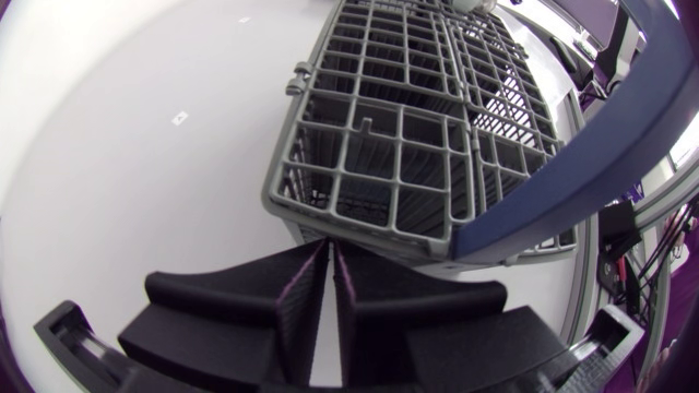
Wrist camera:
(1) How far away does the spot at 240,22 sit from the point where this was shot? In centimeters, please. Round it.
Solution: Approximately 34 centimetres.
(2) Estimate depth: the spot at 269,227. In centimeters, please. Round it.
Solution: Approximately 19 centimetres.
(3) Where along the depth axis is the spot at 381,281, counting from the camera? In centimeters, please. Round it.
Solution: Approximately 6 centimetres.
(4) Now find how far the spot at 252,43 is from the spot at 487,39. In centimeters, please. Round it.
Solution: Approximately 30 centimetres.
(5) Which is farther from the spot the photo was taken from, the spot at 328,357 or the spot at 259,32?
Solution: The spot at 259,32.
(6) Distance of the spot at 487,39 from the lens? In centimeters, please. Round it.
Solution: Approximately 16 centimetres.
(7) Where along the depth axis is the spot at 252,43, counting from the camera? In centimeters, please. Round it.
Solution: Approximately 31 centimetres.
